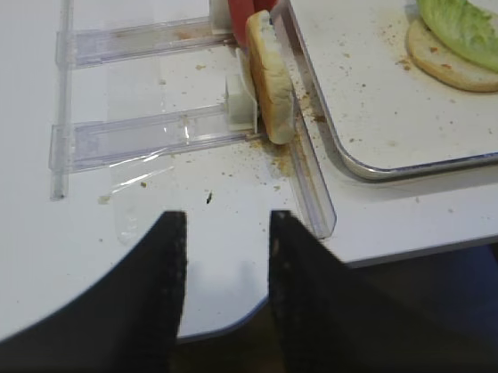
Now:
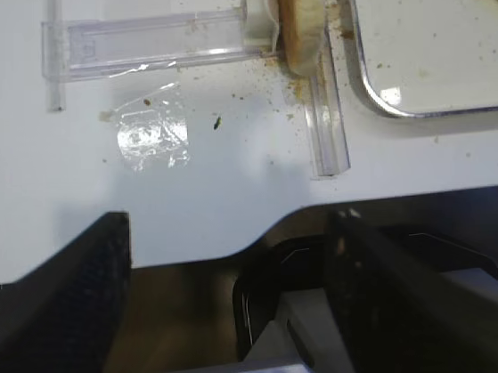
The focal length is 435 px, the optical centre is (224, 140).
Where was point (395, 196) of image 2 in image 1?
[389, 255]
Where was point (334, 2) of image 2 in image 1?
[304, 95]
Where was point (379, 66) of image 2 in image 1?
[351, 140]
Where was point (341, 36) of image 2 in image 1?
[314, 120]
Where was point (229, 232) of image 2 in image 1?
[226, 303]
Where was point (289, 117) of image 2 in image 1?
[277, 188]
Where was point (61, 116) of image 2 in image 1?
[62, 202]
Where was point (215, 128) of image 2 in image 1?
[207, 203]
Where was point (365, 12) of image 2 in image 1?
[332, 100]
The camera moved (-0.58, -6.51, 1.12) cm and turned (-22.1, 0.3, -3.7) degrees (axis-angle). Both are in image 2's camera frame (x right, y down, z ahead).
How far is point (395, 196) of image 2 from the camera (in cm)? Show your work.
Same point in image 1: (389, 255)
Lens distortion: small
Corrected for the turn = (389, 255) rotated by (22.1, -0.3, 3.7) degrees = (379, 94)
Disparity in y = 94 - 196 = -102 px
Pixels from centre = 94 - 140 = -46 px
Depth = (focal length · move down - pixels from centre · move ahead) / disparity = (435 · (-6.51) - (-46) · 1.12) / (-102) = (-2831.85 - (-51.52)) / (-102) = -2780.33 / (-102) = 27.3 cm
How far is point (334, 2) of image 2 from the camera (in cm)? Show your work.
Same point in image 1: (304, 95)
Lens distortion: small
Corrected for the turn = (304, 95) rotated by (22.1, -0.3, 3.7) degrees = (320, -85)
Disparity in y = -85 - 2 = -87 px
Pixels from centre = -85 - 140 = -225 px
Depth = (focal length · move down - pixels from centre · move ahead) / disparity = (435 · (-6.51) - (-225) · 1.12) / (-87) = (-2831.85 - (-252)) / (-87) = -2579.85 / (-87) = 29.7 cm
